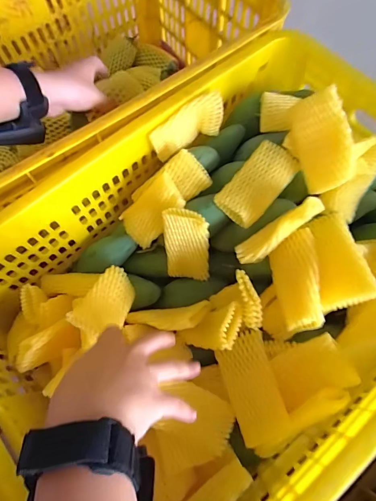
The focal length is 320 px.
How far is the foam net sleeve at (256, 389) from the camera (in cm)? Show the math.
Endpoints: (240, 332), (277, 440)
Actual size: about 12.7 cm
Size in pixels = sqrt((277 - 240)^2 + (440 - 332)^2) = 114 px
Depth = focal length * actual size / size in pixels = 320 * 12.7 / 114 = 35.6 cm
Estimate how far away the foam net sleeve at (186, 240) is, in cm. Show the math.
Endpoints: (183, 208), (183, 277)
Actual size: about 9.1 cm
Size in pixels = 277 - 208 = 69 px
Depth = focal length * actual size / size in pixels = 320 * 9.1 / 69 = 42.2 cm
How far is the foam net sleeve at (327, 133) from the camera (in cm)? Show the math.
Endpoints: (305, 98), (340, 185)
Actual size: about 11.2 cm
Size in pixels = sqrt((340 - 305)^2 + (185 - 98)^2) = 94 px
Depth = focal length * actual size / size in pixels = 320 * 11.2 / 94 = 38.1 cm
